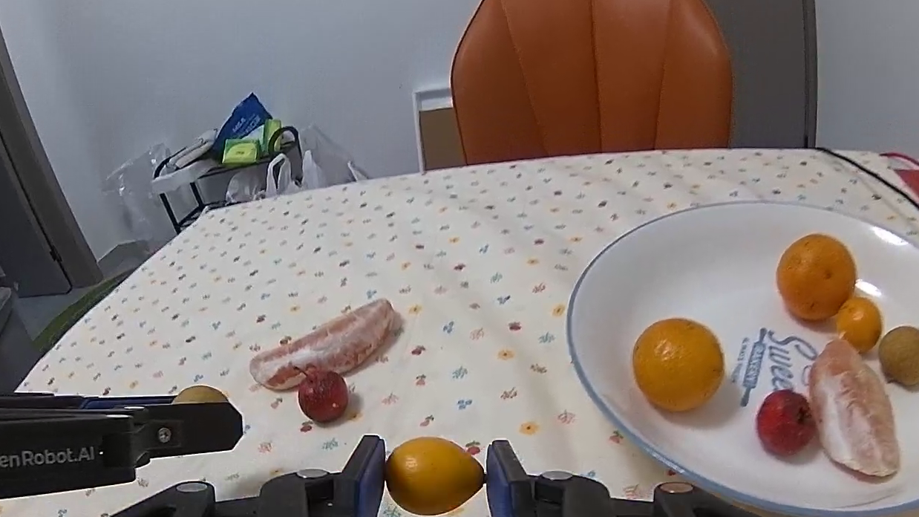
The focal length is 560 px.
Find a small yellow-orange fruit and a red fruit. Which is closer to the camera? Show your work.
Small yellow-orange fruit: at (433, 474), depth: about 12.8 cm
Red fruit: at (785, 420), depth: about 17.4 cm
Comparison: 12.8 < 17.4
Closer to the camera: small yellow-orange fruit
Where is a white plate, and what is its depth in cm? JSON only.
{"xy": [669, 243], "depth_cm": 27.7}
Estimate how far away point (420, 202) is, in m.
0.463
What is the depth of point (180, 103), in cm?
205.1
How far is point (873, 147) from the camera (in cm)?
110.5
